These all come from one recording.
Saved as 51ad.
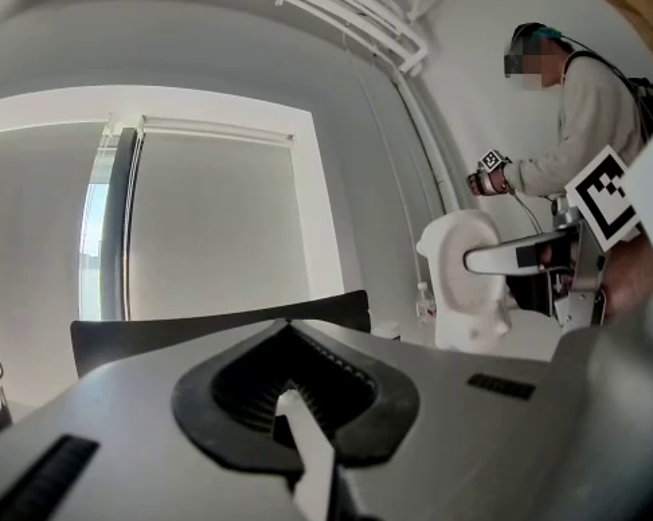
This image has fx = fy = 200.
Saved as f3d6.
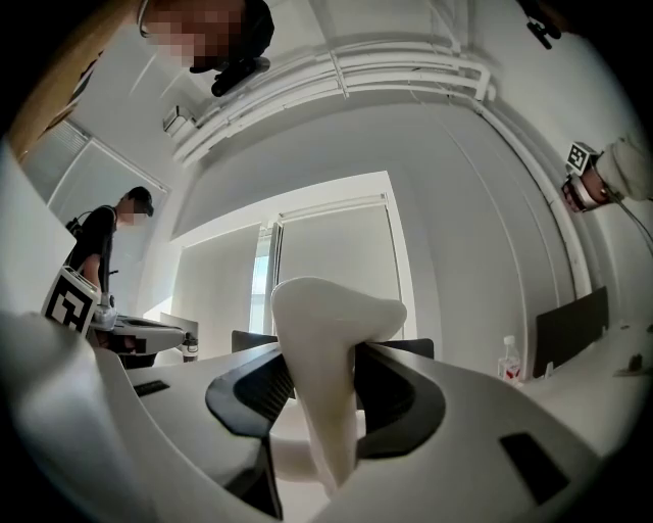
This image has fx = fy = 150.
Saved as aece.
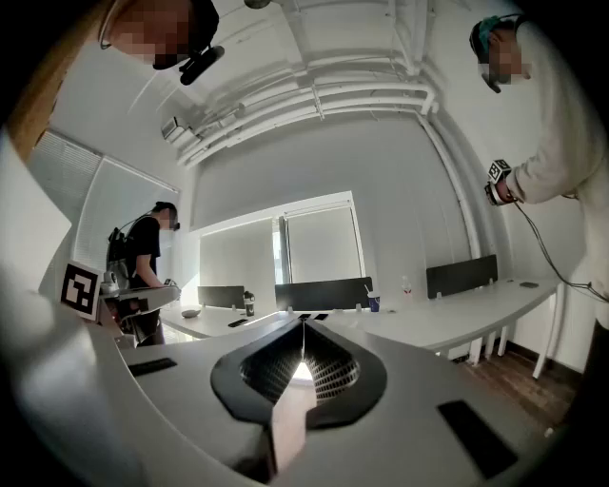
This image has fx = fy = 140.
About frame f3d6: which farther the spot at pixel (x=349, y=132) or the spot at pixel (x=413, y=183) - the spot at pixel (x=349, y=132)
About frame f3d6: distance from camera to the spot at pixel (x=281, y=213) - 1.030 metres
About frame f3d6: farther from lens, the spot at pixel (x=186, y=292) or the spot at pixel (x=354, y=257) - the spot at pixel (x=186, y=292)
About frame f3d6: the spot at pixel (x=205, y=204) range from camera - 1.186 metres
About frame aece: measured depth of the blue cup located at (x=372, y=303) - 0.895 metres
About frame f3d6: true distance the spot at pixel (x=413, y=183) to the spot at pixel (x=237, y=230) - 1.233 metres
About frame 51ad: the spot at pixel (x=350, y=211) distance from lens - 0.823 metres
